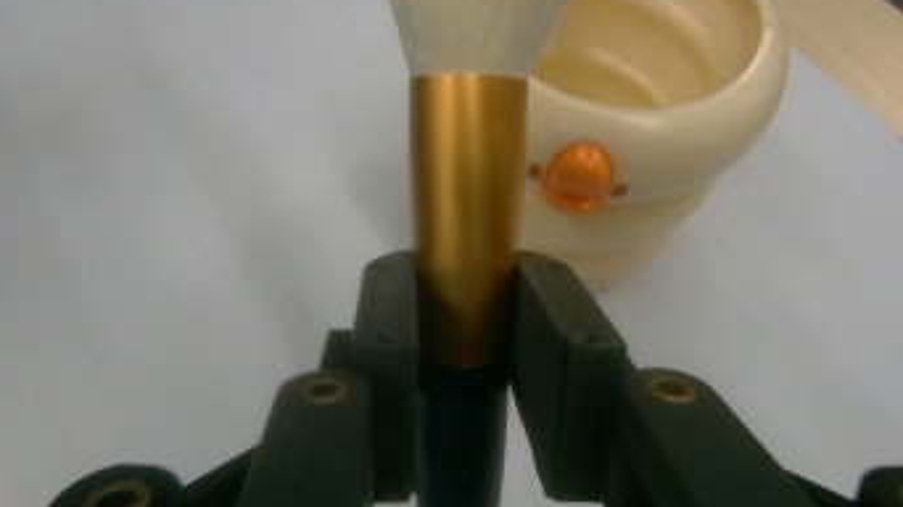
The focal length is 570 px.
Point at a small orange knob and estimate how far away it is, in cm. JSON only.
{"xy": [579, 175], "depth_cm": 14.4}
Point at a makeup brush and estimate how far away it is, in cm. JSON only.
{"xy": [466, 180], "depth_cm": 7.6}
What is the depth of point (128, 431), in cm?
20.5
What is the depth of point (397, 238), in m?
0.24
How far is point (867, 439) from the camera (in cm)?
20.2
